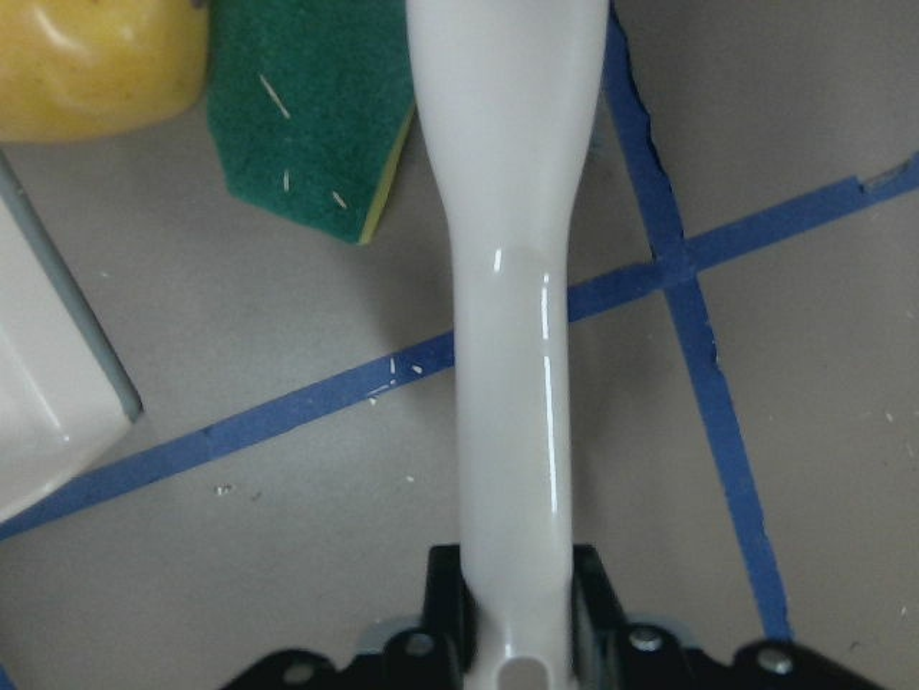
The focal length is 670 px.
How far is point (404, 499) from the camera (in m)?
0.199
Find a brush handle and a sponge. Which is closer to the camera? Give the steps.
Brush handle: at (506, 71), depth: about 13.2 cm
Sponge: at (310, 99), depth: about 16.9 cm
Comparison: 13.2 < 16.9
Closer: brush handle
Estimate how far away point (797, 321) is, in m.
0.191
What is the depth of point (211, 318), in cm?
18.3
